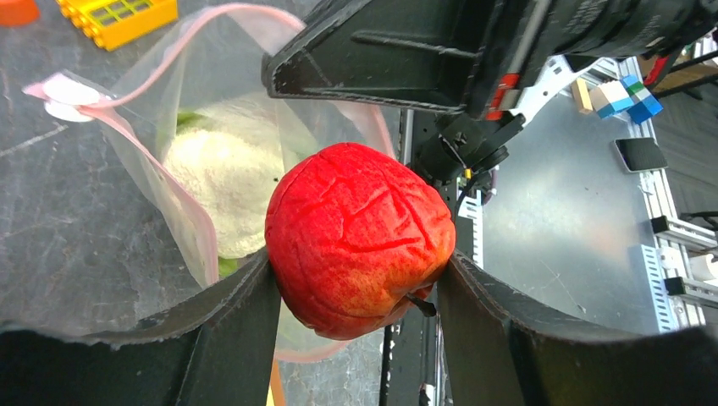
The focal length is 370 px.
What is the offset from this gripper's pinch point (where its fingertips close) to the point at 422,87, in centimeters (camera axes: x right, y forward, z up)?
(2.6, 0.5, 6.8)

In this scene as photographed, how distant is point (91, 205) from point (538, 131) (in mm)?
653

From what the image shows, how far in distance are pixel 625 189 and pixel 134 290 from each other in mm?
785

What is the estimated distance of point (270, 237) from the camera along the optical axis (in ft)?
0.384

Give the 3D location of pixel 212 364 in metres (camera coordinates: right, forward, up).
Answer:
(-0.029, 0.068, -0.030)

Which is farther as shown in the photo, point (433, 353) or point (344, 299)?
point (433, 353)

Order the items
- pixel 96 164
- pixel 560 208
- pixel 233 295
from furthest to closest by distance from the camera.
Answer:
pixel 560 208 > pixel 96 164 > pixel 233 295

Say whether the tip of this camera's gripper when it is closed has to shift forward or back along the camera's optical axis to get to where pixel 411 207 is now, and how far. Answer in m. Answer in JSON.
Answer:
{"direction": "back", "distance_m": 0.037}

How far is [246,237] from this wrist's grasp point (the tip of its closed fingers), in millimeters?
153

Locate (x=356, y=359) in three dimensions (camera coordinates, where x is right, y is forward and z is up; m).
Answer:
(-0.009, 0.391, -0.167)

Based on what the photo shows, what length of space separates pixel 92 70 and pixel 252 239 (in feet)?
0.979

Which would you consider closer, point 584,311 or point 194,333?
point 194,333

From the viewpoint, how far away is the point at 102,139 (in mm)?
375

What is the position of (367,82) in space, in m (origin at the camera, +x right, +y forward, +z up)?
(0.001, 0.144, 0.048)

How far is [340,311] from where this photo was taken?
108 millimetres

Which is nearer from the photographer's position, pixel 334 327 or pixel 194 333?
pixel 194 333

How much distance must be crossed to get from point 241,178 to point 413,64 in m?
0.156

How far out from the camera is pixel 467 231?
0.503 meters

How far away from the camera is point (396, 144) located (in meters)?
0.517

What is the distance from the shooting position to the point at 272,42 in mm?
132

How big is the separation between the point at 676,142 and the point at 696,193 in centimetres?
36.4

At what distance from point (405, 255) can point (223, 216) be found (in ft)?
0.623

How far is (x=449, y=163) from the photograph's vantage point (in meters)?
0.462

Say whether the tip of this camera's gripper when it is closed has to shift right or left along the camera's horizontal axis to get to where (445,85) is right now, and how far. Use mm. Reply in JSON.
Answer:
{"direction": "right", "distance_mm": 36}

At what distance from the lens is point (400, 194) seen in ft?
0.371

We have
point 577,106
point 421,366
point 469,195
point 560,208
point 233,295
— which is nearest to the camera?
point 233,295

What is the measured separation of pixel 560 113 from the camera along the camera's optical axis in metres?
0.683
